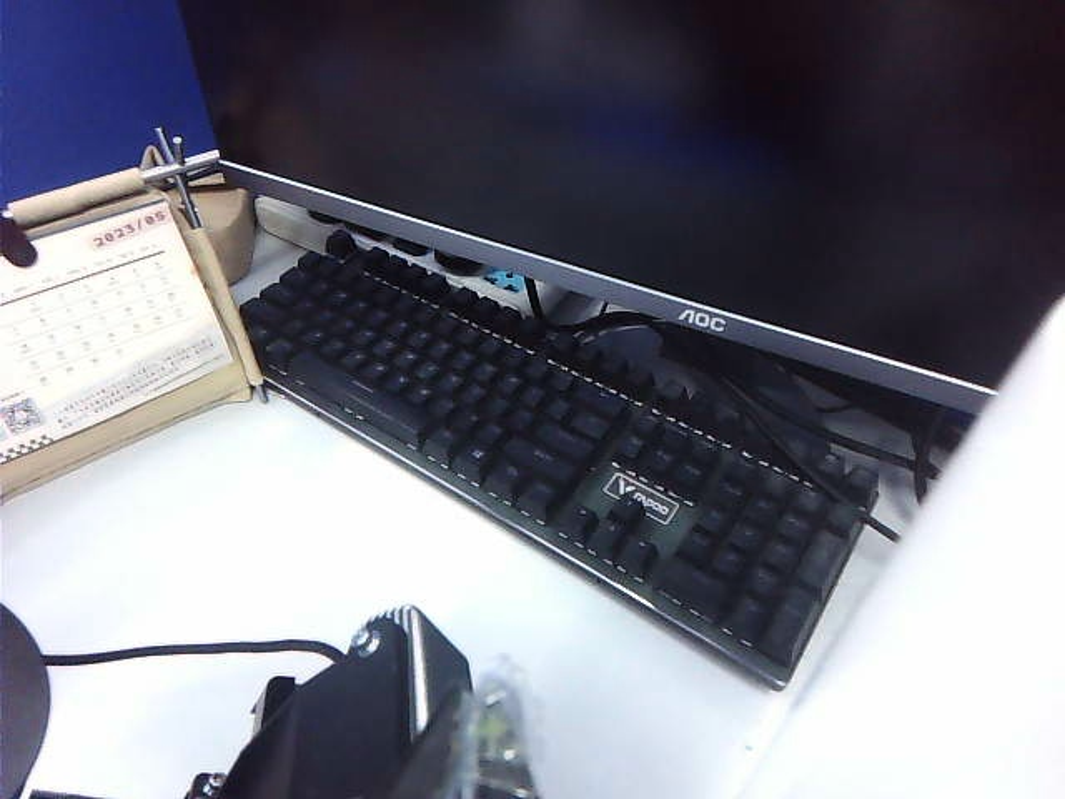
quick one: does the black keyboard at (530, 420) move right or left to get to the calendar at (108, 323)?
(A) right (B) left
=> B
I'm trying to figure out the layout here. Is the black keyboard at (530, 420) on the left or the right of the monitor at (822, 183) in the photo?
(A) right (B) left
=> B
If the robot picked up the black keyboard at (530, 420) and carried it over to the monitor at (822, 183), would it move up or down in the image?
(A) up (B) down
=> A
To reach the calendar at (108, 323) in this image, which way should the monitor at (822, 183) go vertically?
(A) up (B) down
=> B
